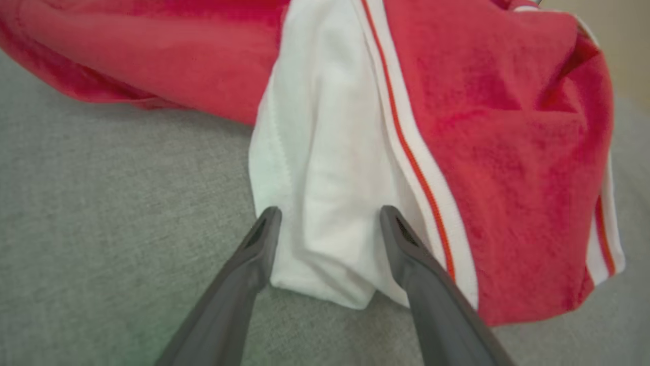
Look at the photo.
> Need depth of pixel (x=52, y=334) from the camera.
6.8cm
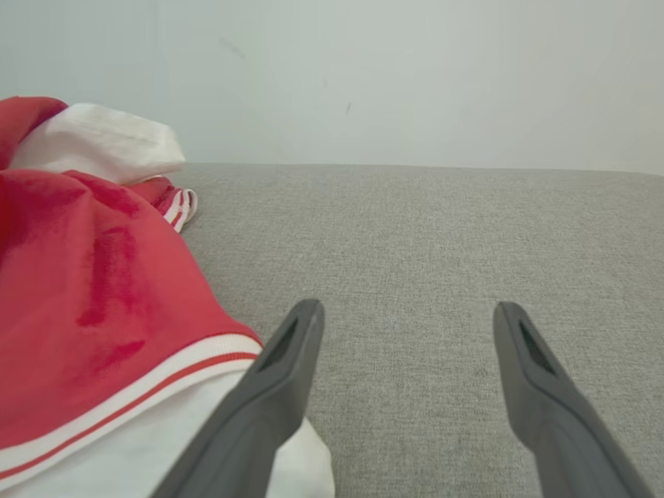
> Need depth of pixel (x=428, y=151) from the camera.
68.2cm
